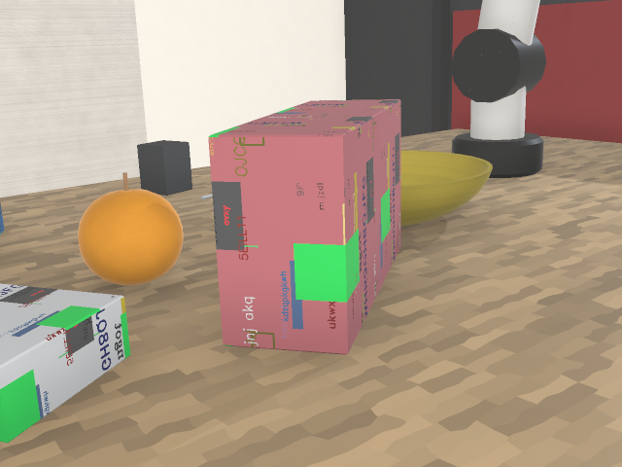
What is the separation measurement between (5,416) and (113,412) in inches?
1.54

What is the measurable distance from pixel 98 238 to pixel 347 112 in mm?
152

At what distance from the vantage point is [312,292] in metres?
0.32

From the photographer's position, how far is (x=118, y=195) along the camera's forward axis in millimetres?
411

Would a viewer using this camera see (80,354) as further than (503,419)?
Yes

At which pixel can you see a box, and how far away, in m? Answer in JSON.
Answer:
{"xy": [306, 222], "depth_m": 0.309}

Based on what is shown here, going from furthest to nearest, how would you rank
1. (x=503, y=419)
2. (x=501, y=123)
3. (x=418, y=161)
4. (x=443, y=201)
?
(x=501, y=123) → (x=418, y=161) → (x=443, y=201) → (x=503, y=419)

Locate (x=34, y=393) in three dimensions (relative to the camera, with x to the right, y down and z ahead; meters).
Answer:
(-0.103, 0.059, 0.270)

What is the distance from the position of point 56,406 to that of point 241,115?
12.469 ft

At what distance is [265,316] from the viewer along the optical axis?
32.6 cm

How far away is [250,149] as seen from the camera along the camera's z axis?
1.008 feet

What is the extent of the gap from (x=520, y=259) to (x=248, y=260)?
0.20m

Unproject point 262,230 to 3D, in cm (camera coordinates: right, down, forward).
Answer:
(-2.1, -0.1, 31.5)

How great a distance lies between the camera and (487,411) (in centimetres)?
26.9

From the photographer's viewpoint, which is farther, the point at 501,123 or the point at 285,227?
the point at 501,123

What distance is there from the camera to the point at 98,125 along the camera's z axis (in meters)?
1.69

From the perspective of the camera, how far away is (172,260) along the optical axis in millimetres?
418

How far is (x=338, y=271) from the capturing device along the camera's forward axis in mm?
311
